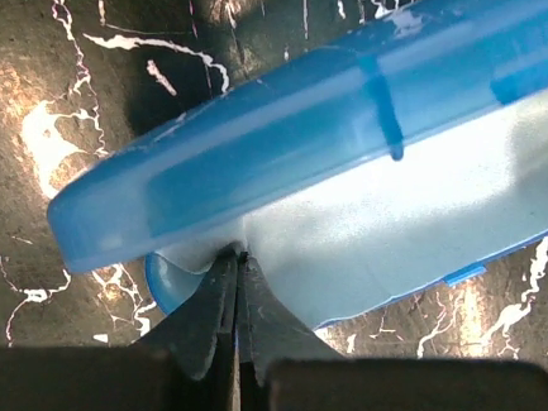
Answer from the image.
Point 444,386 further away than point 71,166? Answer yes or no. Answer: no
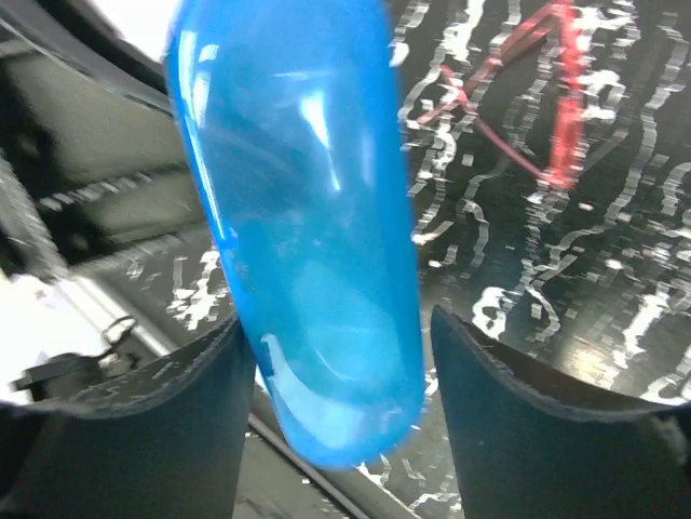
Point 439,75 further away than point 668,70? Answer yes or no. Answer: yes
